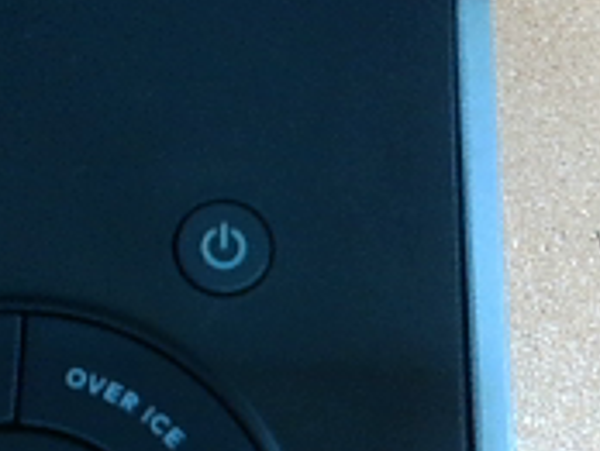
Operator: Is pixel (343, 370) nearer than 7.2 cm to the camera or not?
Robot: No
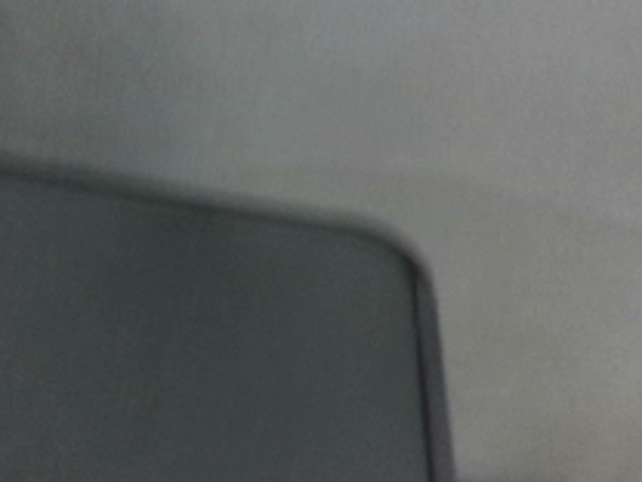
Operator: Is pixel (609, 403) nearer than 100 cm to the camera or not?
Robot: Yes
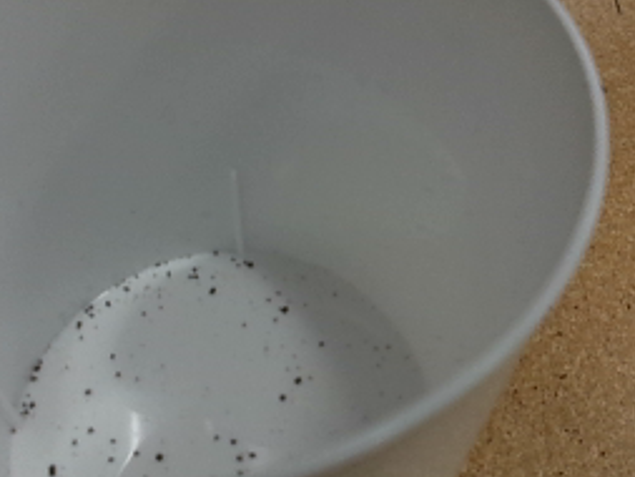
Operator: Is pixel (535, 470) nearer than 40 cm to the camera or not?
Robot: Yes
